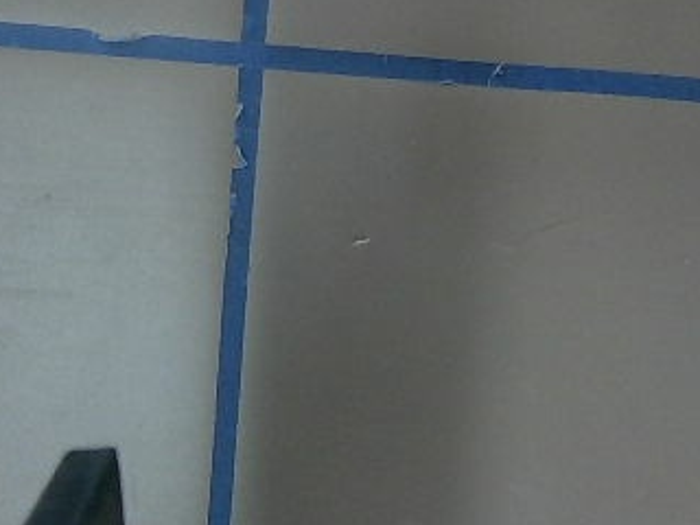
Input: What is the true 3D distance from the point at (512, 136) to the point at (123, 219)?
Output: 16.4 centimeters
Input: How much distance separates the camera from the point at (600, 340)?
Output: 44.3 centimeters
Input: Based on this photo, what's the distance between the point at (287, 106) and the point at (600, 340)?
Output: 16.8 centimeters
